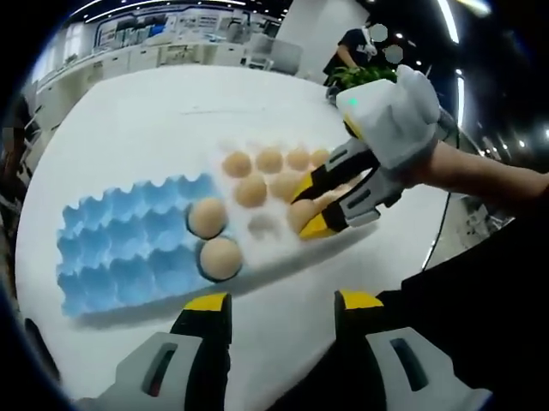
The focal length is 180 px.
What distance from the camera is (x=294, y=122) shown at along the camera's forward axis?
0.490m

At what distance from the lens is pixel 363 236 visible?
0.996 feet

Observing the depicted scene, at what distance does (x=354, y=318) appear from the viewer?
0.241 feet

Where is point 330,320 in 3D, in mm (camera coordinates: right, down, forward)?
(65, 144, 196)

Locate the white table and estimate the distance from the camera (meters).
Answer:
[154, 120], 0.306 meters

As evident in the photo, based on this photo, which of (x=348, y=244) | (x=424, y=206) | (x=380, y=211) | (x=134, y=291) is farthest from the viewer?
(x=424, y=206)

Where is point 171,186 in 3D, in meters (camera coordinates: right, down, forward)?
(-0.138, -0.028, 0.200)

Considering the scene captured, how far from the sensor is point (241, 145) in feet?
0.954

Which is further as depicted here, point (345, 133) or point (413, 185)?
point (345, 133)

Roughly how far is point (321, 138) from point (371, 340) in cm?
50.3

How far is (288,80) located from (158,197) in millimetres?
1008

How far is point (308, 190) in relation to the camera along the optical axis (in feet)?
0.736

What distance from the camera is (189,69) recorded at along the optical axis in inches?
22.80

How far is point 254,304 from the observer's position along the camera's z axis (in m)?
0.183

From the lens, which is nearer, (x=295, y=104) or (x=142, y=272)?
(x=142, y=272)

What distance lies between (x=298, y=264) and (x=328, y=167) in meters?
0.129

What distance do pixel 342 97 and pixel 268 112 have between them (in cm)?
41.4

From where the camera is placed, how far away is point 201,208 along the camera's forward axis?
177mm
